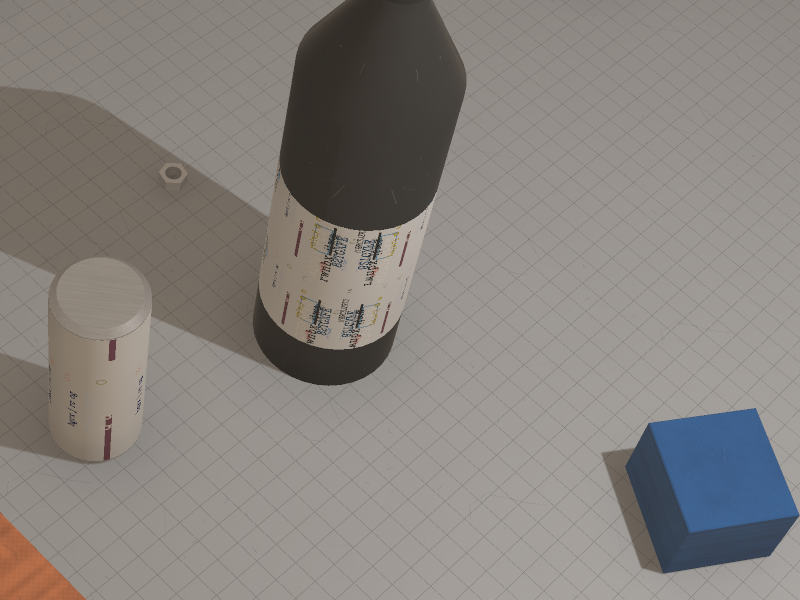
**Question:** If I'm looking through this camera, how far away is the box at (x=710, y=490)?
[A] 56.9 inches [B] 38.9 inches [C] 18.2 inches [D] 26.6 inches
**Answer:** B

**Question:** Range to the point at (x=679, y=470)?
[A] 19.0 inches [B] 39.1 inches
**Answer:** B

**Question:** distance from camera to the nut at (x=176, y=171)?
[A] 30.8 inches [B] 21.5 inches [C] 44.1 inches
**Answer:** C

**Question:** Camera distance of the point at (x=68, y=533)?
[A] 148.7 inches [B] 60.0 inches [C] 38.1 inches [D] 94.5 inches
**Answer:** C

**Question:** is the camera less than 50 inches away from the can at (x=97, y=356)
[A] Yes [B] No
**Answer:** A

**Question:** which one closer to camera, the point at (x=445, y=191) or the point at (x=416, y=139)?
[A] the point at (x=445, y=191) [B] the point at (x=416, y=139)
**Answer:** B

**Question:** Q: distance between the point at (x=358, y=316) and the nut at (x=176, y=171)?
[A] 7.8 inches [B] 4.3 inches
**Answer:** A

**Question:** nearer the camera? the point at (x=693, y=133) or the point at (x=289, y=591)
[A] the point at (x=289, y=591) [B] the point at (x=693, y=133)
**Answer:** A

